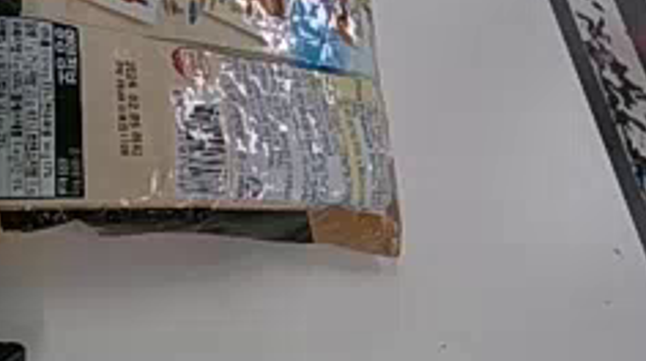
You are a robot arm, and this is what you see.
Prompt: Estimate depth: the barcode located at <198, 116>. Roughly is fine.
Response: 21 centimetres.

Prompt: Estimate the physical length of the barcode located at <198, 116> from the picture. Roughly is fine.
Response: 3 centimetres.

